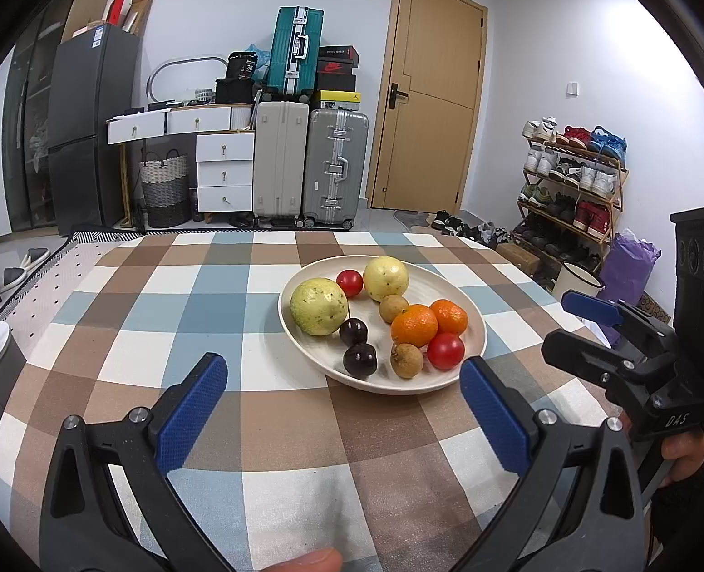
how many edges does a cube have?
twelve edges
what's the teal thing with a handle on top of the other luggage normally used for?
it's a suitcase, used for carrying clothes and other belongings when traveling.
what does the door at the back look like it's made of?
light brown wood
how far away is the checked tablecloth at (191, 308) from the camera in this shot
0.9 feet
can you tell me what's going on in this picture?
a plate of assorted fruit sits on a checkered table in a room with suitcases, a shoe rack and a door behind it, with black and blue gripper jaws in the foreground.
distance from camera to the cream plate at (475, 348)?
0.9 feet
